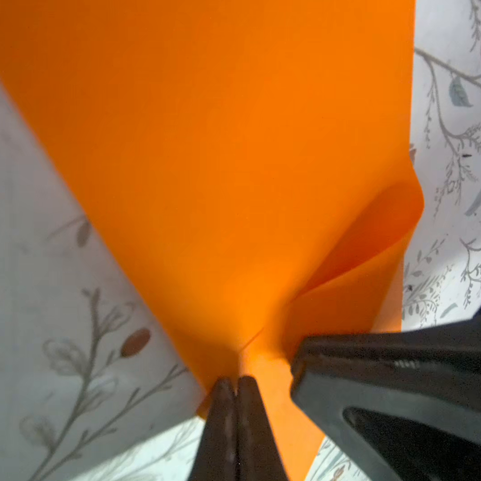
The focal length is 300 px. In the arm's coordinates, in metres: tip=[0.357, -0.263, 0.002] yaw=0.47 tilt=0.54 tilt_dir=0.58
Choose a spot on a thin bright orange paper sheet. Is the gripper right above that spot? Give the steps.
Thin bright orange paper sheet: pixel (205, 81)
Where the gripper would land: (229, 385)
Gap right in the picture ~ -0.005 m
Gap up in the picture ~ 0.085 m
Picture right, in the arm's axes = (cos(yaw), sin(yaw)) = (cos(0.47), sin(0.47)) = (0.892, 0.453)
Picture up, in the arm's axes = (-sin(yaw), cos(yaw)) = (-0.453, 0.892)
Move = gap right * picture right + gap up * picture up = -0.005 * (0.892, 0.453) + 0.085 * (-0.453, 0.892) = (-0.043, 0.074) m
Target = tip + move = (0.357, -0.263) + (-0.043, 0.074) = (0.314, -0.189) m
Length of the move = sqrt((-0.043)**2 + 0.074**2) = 0.086 m
Lined up (within 0.02 m)? 0.086 >= 0.02, so no
